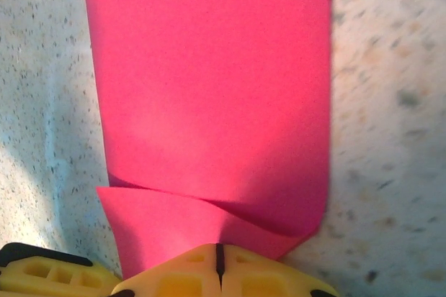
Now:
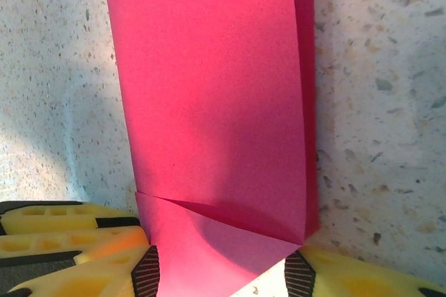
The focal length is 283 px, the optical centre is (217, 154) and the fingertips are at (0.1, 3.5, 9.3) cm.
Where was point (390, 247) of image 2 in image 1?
[386, 289]
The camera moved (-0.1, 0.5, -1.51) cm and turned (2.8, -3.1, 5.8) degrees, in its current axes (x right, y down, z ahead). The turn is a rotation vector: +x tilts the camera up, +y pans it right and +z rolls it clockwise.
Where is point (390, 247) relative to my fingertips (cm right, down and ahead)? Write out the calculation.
Match in image 1: (386, 289)
Lens distortion: small
With the camera's turn undone = (386, 289) rotated by (-2.8, 3.1, -5.8) degrees = (426, 292)
Disparity in y = 292 - 247 = 45 px
Pixels from centre = 292 - 154 = 138 px
Depth = (focal length * move down - pixels from centre * move ahead) / disparity = (283 * 0.5 - 138 * (-1.51)) / 45 = (141.5 - (-208.38)) / 45 = 349.88 / 45 = 7.8 cm
Right of the camera = (x - centre x) * depth / focal length = (390 - 217) * 7.8 / 283 = 4.8 cm
Down from the camera = (y - centre y) * depth / focal length = (247 - 154) * 7.8 / 283 = 2.6 cm
Offset = (right, down, depth) - fingertips = (4.8, 2.6, 7.8) - (0.1, 3.5, 9.3) = (4.7, -0.9, -1.5) cm
Between the fingers? maybe
